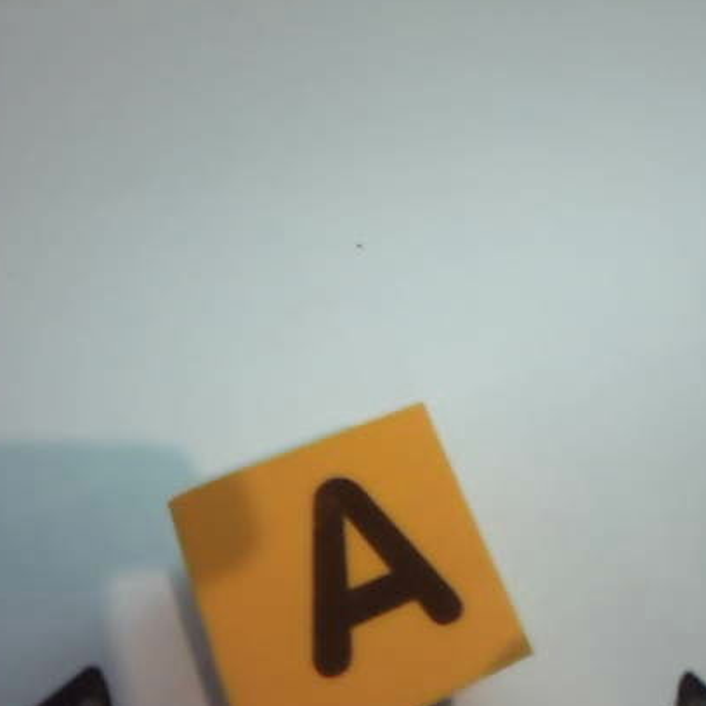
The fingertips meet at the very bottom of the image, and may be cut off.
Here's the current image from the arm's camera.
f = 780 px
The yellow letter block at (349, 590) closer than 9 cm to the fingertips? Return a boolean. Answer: True
